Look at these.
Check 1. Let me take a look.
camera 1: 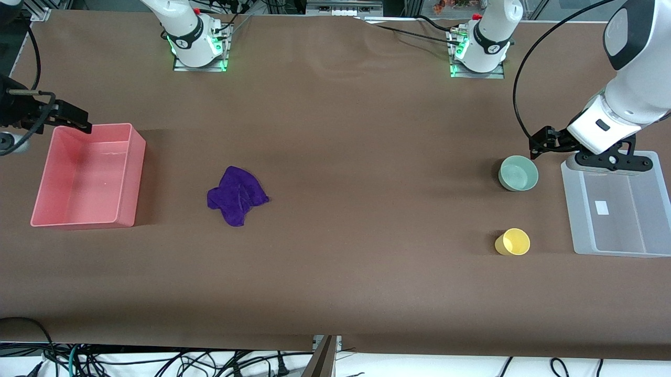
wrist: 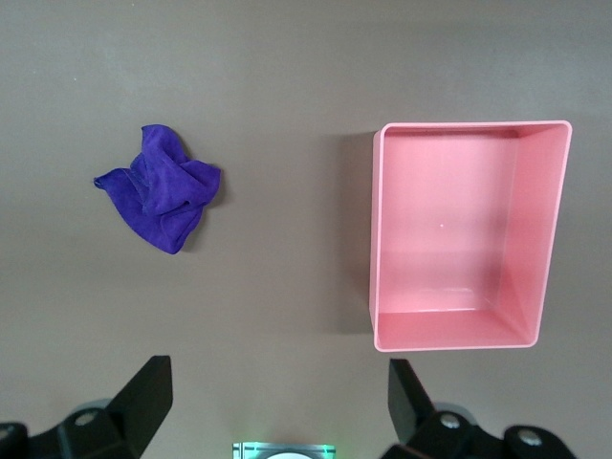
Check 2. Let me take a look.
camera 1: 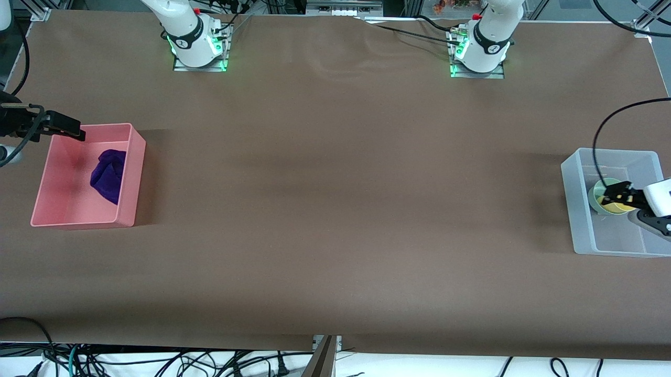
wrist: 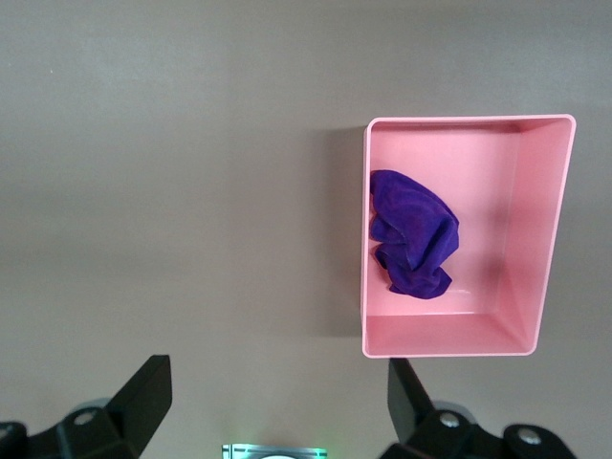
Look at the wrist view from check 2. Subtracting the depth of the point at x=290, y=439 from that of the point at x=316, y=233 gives -0.117 m.
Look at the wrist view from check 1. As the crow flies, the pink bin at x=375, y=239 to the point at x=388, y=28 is 0.298 m.
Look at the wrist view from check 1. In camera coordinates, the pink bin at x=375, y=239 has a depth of 0.532 m.
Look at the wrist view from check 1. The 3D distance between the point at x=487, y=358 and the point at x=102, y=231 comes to 0.694 m.
